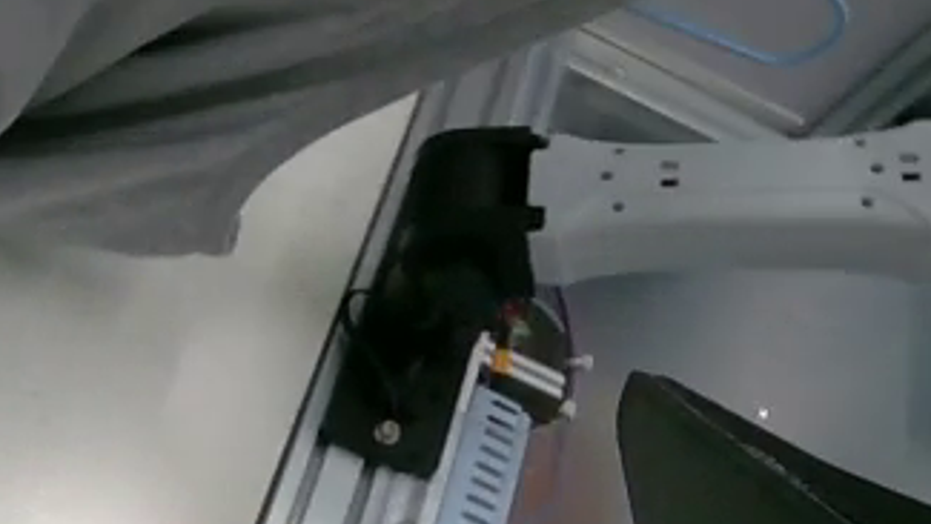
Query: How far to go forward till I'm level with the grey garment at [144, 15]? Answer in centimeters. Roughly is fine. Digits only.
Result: 24
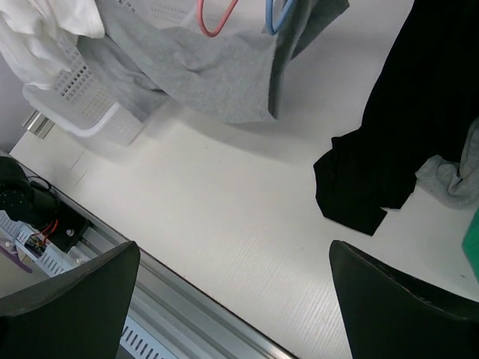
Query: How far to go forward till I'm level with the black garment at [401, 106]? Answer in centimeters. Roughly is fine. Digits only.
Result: 31
